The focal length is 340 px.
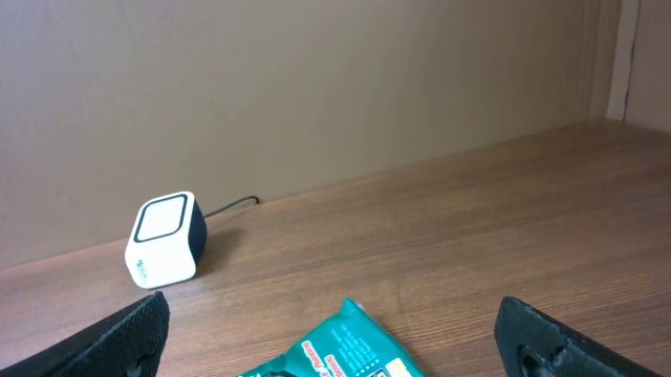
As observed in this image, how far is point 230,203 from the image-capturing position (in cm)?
63.6

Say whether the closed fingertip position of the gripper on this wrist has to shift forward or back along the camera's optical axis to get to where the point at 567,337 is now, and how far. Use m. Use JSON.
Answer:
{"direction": "back", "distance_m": 0.026}

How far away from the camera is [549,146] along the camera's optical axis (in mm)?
579

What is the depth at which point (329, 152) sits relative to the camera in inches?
24.04

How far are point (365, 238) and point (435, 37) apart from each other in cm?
34.4

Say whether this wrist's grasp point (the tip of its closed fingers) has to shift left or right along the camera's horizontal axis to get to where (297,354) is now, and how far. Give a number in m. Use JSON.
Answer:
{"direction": "left", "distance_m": 0.029}

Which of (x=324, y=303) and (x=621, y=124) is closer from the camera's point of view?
(x=324, y=303)

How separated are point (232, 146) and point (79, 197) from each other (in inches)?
11.57

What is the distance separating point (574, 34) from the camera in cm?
56.2

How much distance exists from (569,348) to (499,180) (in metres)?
0.494

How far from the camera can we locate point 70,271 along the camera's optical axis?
0.567 metres

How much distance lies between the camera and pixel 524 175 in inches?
20.03

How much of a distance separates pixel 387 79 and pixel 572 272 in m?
0.383

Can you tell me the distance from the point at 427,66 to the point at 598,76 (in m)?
0.316

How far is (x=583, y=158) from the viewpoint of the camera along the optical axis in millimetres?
514

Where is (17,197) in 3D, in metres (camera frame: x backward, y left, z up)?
(-0.593, 0.554, -0.018)

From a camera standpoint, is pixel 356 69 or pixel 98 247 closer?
pixel 356 69

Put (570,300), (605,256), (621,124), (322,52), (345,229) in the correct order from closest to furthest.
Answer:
(570,300) → (605,256) → (345,229) → (322,52) → (621,124)

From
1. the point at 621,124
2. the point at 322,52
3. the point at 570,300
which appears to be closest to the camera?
the point at 570,300

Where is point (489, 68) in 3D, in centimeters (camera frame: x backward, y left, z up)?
(-57.3, -26.6, 20.2)

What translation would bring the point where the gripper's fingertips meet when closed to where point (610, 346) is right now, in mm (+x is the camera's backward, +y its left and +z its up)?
(-161, -211, -86)

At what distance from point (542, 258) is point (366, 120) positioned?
345 millimetres

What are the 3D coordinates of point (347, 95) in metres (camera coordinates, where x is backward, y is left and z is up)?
(-0.571, -0.026, 0.154)

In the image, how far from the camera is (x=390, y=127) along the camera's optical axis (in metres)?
0.601

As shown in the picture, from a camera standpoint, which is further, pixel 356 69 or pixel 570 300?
pixel 356 69

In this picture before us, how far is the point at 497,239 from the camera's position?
1.297 ft

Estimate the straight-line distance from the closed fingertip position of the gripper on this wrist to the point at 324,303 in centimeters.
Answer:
28.6
